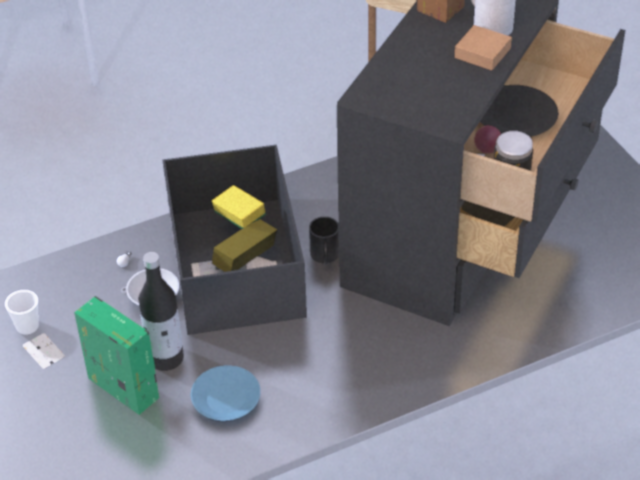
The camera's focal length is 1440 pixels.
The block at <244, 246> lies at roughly 3.10 m from the camera.
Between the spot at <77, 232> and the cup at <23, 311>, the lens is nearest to the cup at <23, 311>.
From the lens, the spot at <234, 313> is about 3.06 m away.
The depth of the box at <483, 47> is 2.88 m.
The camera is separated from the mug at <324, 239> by 3.17 m.
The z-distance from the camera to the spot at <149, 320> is 2.91 m.
